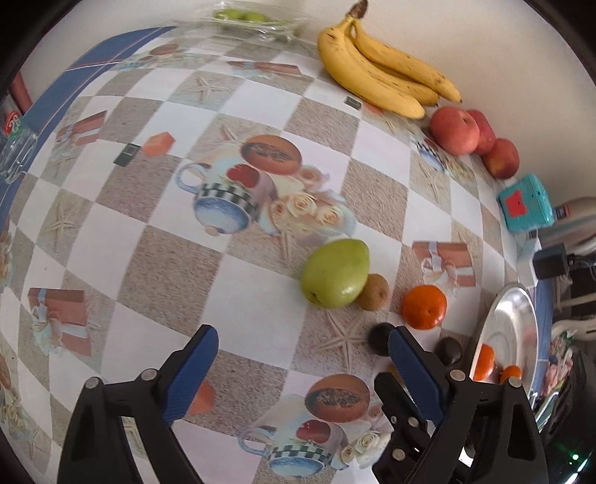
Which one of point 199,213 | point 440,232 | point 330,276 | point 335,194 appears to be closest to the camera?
point 330,276

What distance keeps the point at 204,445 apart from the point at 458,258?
28.8 centimetres

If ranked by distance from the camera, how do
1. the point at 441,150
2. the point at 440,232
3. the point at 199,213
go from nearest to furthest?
the point at 199,213 < the point at 440,232 < the point at 441,150

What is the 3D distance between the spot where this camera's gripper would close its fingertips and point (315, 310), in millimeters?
29

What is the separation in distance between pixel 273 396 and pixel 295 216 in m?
0.131

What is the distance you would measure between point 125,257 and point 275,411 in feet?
0.503

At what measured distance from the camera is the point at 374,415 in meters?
0.150

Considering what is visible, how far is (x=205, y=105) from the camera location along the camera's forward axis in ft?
0.557

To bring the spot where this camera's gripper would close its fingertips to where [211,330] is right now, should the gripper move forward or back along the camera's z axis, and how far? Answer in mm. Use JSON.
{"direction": "back", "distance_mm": 29}

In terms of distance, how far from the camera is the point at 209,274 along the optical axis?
0.145 metres

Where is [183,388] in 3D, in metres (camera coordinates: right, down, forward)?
(-0.046, 0.048, 0.070)

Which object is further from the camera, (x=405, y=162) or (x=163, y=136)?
(x=405, y=162)

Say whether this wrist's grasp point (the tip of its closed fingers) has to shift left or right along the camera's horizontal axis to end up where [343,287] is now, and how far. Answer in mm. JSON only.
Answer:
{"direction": "right", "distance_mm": 24}

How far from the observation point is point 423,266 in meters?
0.189

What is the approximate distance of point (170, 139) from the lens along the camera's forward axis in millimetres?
156

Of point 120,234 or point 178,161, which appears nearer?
point 120,234

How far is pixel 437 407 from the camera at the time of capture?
5.9 cm

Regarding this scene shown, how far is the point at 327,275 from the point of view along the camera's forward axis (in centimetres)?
13.0

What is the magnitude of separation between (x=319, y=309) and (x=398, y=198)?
128 mm

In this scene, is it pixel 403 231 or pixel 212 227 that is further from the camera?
pixel 403 231

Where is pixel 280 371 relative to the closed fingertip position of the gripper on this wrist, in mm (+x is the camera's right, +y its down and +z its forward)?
(-14, 39, 12)

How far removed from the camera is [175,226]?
0.477 ft

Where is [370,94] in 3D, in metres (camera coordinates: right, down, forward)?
(0.081, -0.199, 0.209)

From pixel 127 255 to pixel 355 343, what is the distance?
0.596ft

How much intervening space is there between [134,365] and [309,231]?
0.536 ft

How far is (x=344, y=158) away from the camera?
0.191 metres

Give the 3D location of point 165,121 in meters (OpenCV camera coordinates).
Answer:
(-0.129, -0.134, 0.158)
